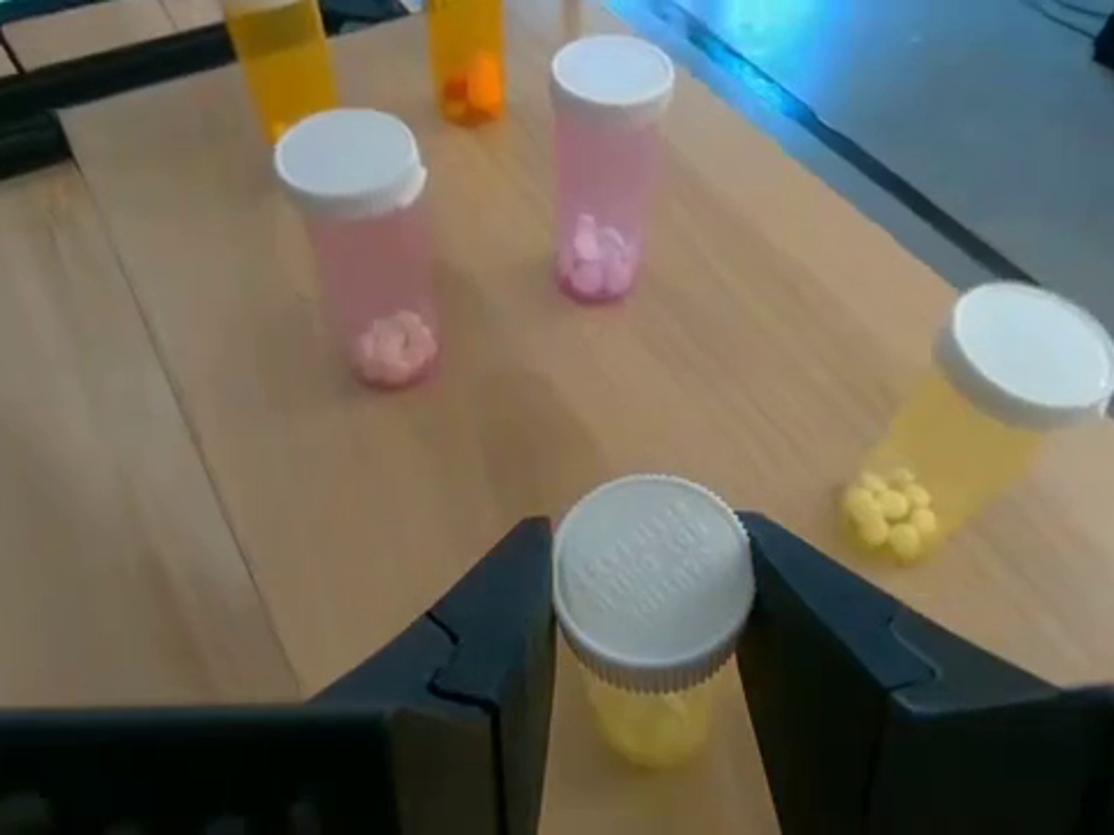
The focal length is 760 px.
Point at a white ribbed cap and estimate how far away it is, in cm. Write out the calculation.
Location: (351, 170)
Opposite edges: (286, 185), (414, 142)
Span in the image = √((414 - 286)² + (185 - 142)²) = 135 px
Actual span ≈ 2.5 cm
Distance = focal length × actual span / span in the image = 760 × 2.5 / 135 = 14.1 cm
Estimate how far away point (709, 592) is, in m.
0.089
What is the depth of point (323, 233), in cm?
14.4
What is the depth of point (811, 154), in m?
1.889
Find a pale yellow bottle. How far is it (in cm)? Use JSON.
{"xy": [1020, 381], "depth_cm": 11.5}
